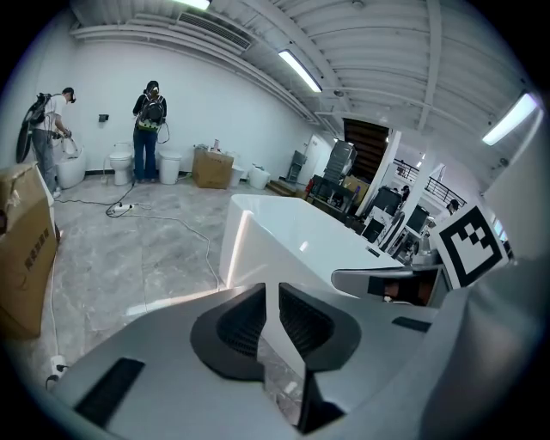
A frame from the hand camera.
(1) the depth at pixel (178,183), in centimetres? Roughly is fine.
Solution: roughly 195 centimetres
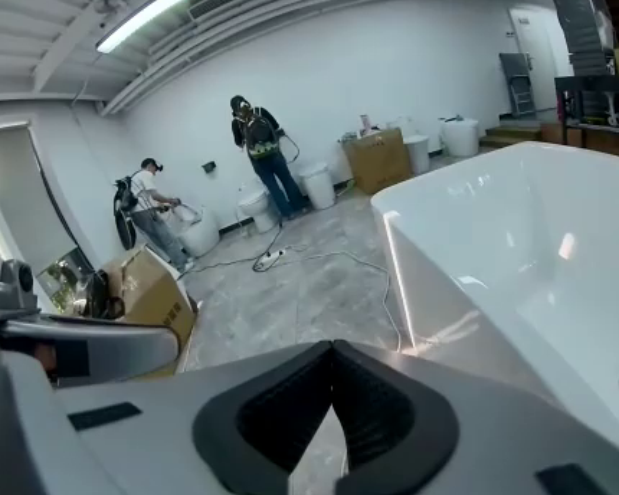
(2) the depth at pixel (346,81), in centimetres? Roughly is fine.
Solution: roughly 244 centimetres
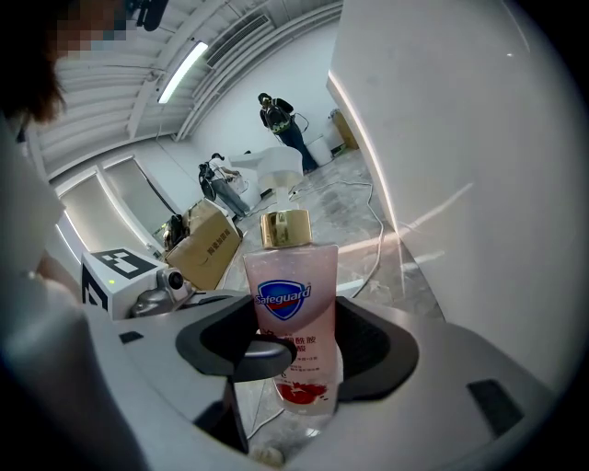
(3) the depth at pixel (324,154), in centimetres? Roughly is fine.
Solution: roughly 207 centimetres
